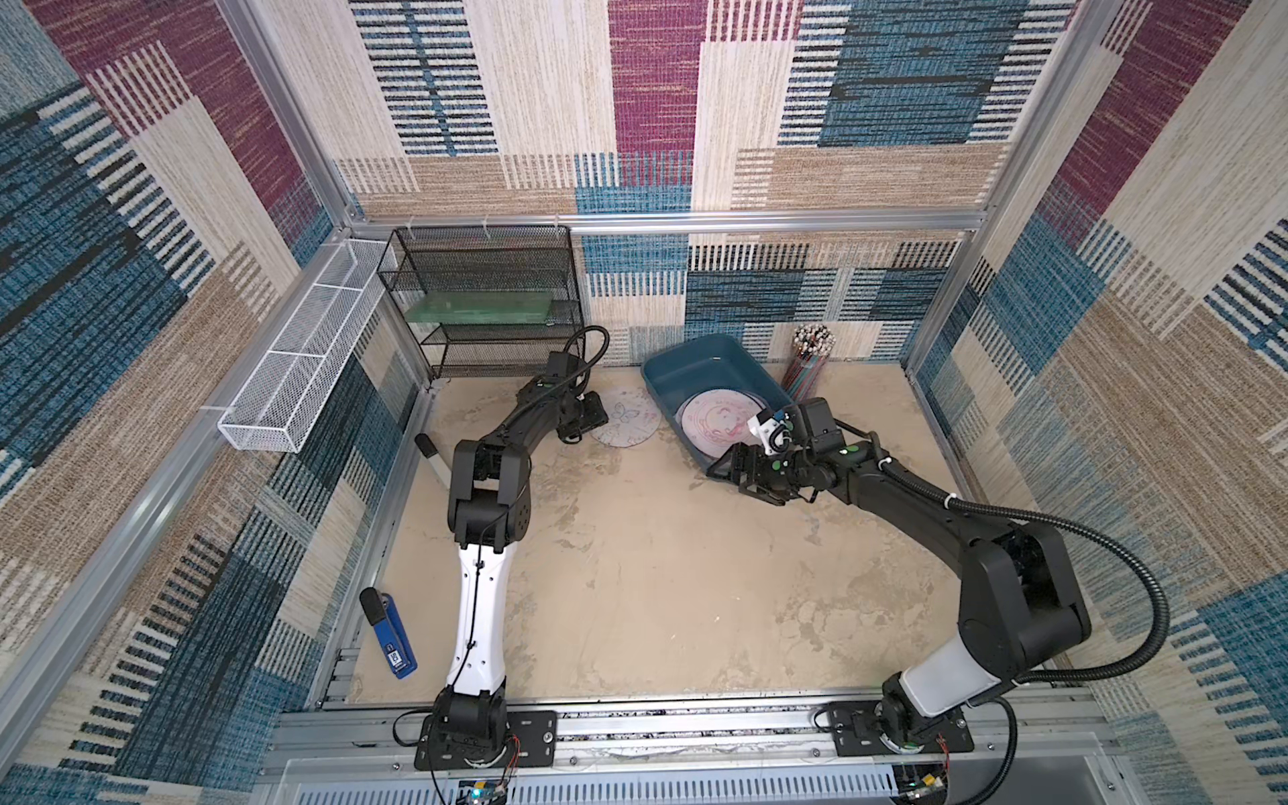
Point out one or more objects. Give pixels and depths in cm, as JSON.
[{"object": "blue handheld device", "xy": [380, 607], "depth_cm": 83.7}, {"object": "cup of colored pencils", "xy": [813, 342], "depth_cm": 102.9}, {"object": "green board on shelf", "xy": [438, 308], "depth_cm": 99.7}]
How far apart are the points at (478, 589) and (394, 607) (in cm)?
34.2
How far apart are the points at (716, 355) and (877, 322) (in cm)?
37.8
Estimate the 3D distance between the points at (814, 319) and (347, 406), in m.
1.00
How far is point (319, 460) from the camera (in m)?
0.88
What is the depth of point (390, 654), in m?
0.80
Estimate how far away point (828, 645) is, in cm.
83.4
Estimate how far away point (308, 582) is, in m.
0.84
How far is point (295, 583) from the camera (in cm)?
81.1
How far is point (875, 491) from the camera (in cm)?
60.3
